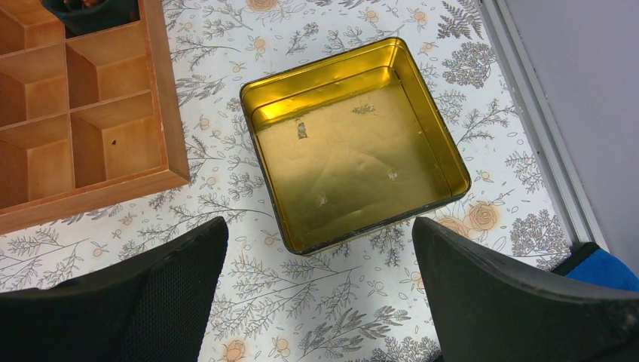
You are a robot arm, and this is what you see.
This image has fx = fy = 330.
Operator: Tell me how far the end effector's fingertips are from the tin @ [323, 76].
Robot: 23.1 centimetres
